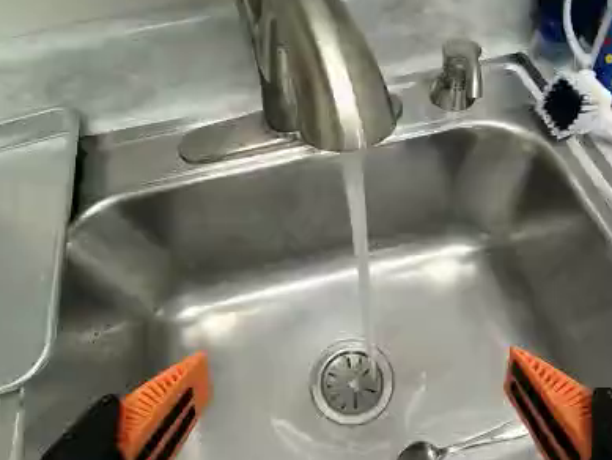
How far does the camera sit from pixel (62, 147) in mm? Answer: 480 millimeters
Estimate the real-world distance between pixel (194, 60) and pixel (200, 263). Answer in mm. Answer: 243 millimeters
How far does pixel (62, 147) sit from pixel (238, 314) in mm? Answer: 290 millimeters
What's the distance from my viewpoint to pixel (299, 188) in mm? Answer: 460 millimeters
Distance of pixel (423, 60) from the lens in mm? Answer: 490 millimeters
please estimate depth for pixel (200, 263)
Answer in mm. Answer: 523 millimeters
